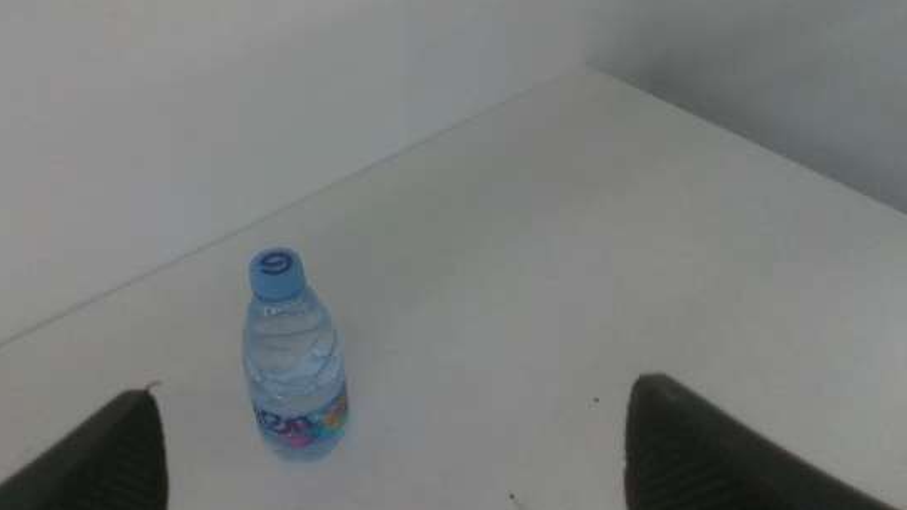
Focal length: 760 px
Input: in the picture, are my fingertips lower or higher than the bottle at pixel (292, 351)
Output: lower
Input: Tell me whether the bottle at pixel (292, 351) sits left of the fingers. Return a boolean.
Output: true
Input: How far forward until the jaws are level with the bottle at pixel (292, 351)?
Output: approximately 30.2 cm
